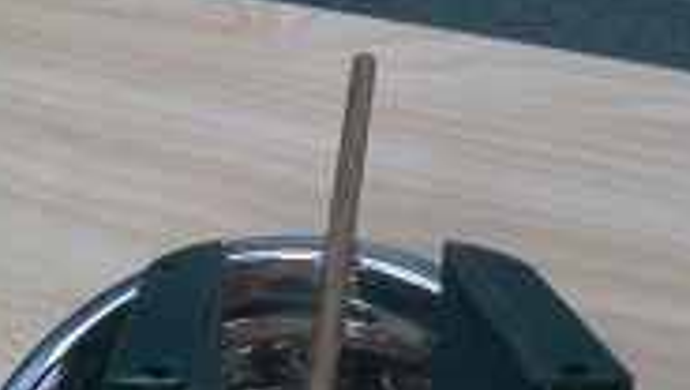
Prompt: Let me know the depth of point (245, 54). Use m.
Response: 0.337 m

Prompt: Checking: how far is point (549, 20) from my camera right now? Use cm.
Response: 132.4 cm

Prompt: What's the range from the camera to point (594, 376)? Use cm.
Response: 7.3 cm

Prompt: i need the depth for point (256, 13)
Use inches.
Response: 14.1 in

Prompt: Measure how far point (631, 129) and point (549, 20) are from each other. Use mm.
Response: 1080 mm

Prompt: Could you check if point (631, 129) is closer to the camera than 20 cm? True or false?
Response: False

